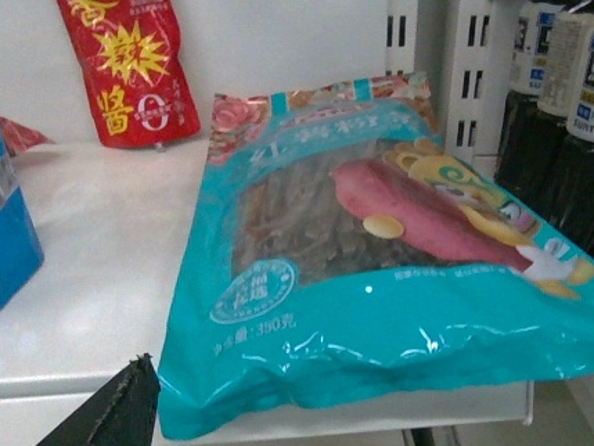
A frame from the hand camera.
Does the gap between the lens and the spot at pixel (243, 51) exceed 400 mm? yes
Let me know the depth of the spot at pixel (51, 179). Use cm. Approximately 46.5 cm.
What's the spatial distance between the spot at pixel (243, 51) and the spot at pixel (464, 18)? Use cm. Close to 20.3 cm.
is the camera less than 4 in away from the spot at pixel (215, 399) no
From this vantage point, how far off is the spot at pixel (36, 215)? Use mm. Close to 408 mm.
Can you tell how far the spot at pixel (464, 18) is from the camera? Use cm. Roughly 51.1 cm.
